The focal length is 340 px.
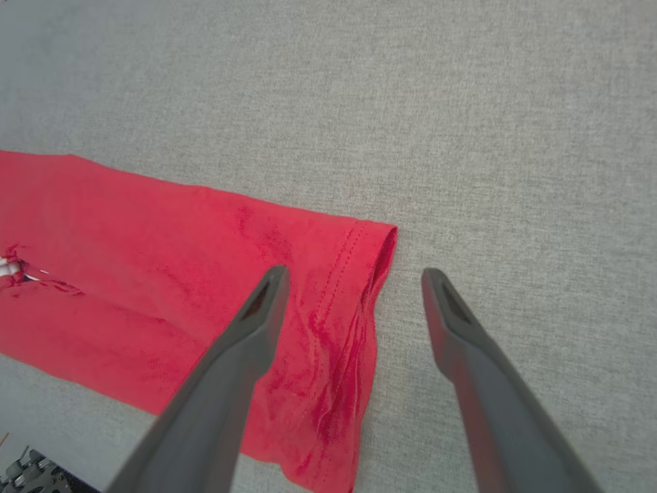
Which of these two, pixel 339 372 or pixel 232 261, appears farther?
pixel 232 261

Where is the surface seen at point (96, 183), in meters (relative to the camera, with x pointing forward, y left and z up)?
(0.241, 0.165, 0.045)

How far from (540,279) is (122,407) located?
259 mm

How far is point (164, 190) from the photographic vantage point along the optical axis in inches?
8.71

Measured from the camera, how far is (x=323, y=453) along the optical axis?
16.2cm

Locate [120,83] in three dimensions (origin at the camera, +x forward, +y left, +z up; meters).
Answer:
(0.274, 0.169, 0.132)

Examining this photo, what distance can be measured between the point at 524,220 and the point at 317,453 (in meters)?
0.150

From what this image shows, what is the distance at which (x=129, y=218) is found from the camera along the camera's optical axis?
224mm

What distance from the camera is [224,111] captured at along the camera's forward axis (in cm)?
22.9

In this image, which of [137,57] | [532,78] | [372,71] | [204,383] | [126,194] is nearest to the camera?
[204,383]

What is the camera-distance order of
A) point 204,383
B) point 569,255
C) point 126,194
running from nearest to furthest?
point 204,383 → point 569,255 → point 126,194

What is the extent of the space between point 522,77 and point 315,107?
0.380 ft

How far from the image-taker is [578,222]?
0.486 feet

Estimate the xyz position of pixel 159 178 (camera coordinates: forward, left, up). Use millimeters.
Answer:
(235, 117, 47)

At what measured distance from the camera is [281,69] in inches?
8.73

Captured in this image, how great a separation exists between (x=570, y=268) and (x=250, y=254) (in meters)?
0.158

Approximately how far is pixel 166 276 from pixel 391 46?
0.639ft

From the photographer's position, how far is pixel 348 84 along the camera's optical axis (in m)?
0.202

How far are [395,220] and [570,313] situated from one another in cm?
8.9

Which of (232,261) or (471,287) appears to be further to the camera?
(232,261)

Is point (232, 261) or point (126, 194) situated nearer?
point (232, 261)

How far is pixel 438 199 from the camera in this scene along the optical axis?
0.170 metres

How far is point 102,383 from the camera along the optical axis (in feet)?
0.725
